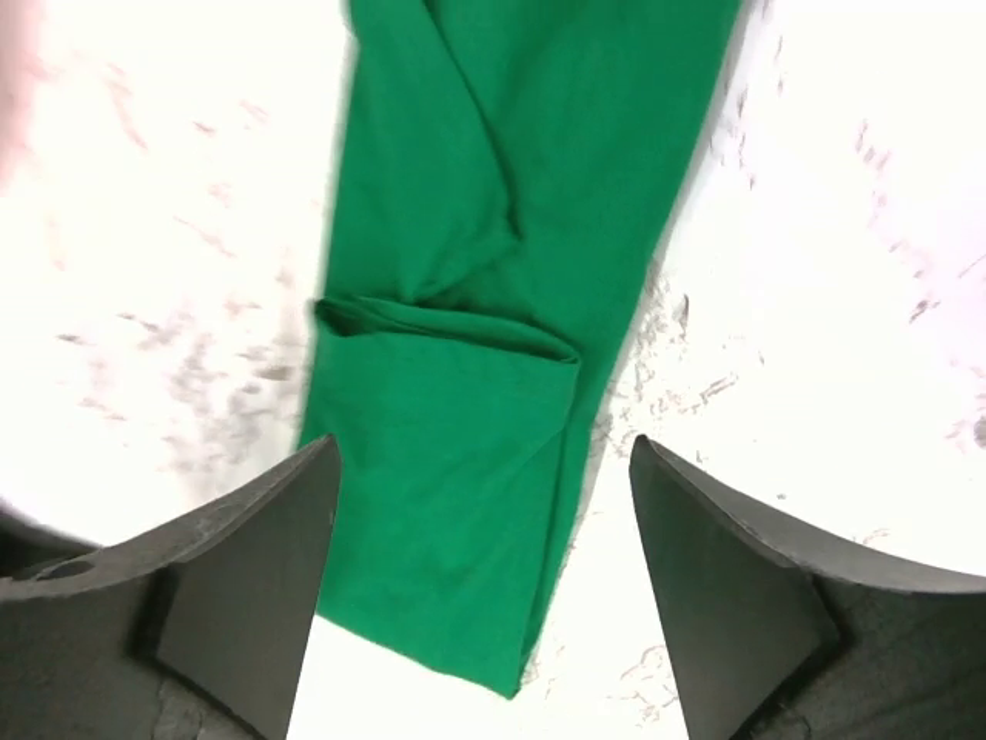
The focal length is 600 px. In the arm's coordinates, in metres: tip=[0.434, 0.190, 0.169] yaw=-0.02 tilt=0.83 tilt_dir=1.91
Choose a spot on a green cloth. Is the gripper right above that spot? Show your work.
Green cloth: pixel (521, 134)
Where the gripper would land: (598, 383)
Offset right in the picture ≈ -0.033 m
Offset up in the picture ≈ 0.114 m
Picture right, in the arm's axes = (cos(yaw), sin(yaw)) = (cos(-0.02), sin(-0.02)) = (1.000, -0.020)
Picture up, in the arm's axes = (-sin(yaw), cos(yaw)) = (0.020, 1.000)
Move = offset right · picture right + offset up · picture up = -0.033 · (1.000, -0.020) + 0.114 · (0.020, 1.000) = (-0.031, 0.115) m
Goal = tip + move = (0.434, 0.190) + (-0.031, 0.115) = (0.403, 0.305) m
Distance to move = √((-0.031)² + 0.115²) = 0.119 m
Lined up (within 0.02 m)? 0.119 ≥ 0.02, so no
